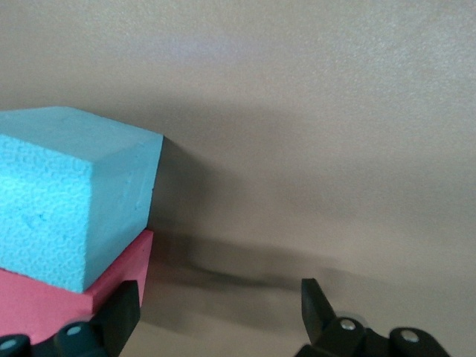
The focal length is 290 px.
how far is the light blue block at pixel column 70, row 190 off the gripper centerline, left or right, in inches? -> Maybe 2.0 in left.
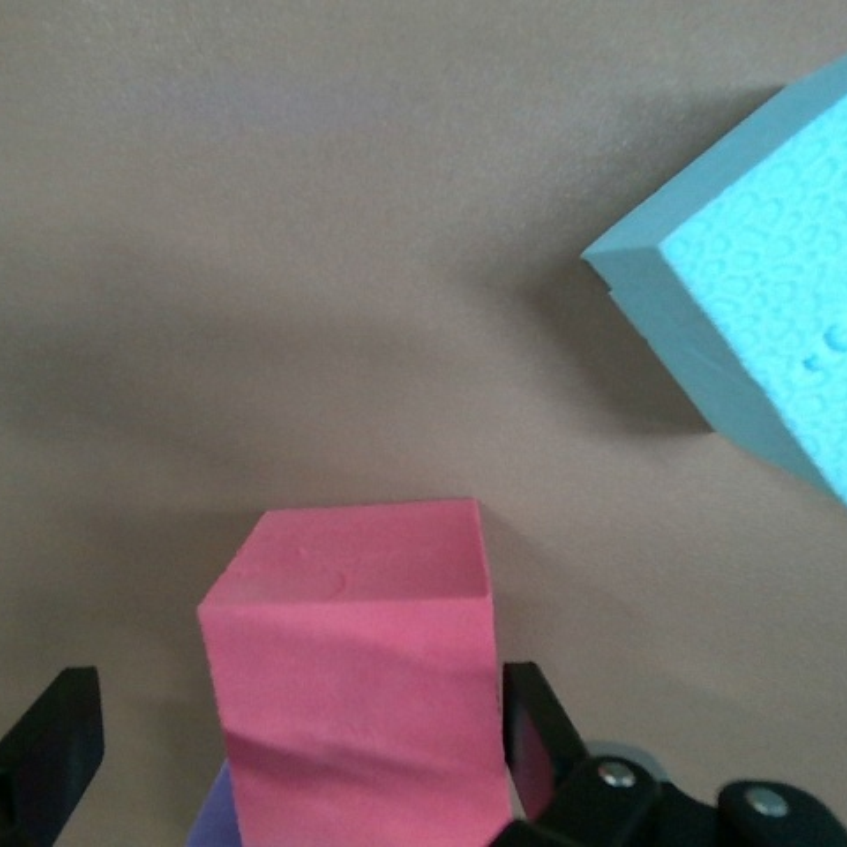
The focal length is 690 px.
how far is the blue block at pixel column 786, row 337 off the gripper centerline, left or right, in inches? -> Maybe 3.2 in right.
